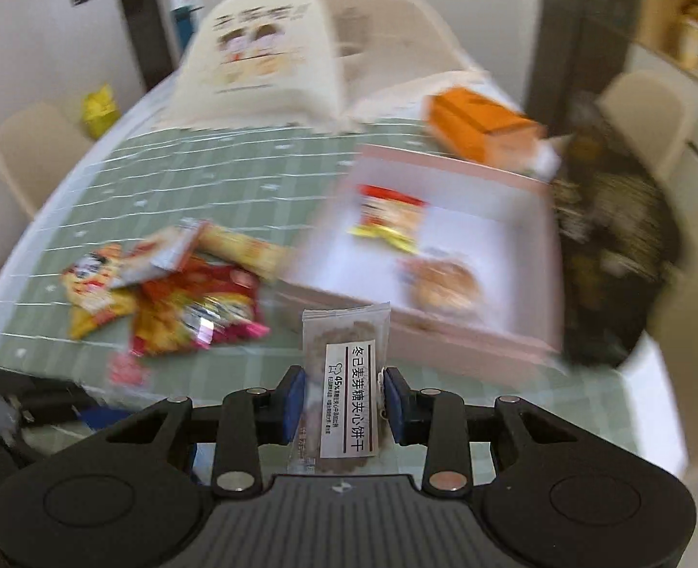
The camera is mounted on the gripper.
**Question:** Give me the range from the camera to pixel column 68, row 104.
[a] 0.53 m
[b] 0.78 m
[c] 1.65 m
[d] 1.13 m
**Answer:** c

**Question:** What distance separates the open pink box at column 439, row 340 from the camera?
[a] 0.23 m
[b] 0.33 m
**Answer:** a

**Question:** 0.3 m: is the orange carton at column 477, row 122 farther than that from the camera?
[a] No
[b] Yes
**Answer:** b

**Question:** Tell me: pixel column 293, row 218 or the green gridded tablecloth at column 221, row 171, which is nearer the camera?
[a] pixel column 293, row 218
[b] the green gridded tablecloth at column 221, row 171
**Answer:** a

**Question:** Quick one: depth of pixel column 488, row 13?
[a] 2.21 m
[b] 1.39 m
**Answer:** b

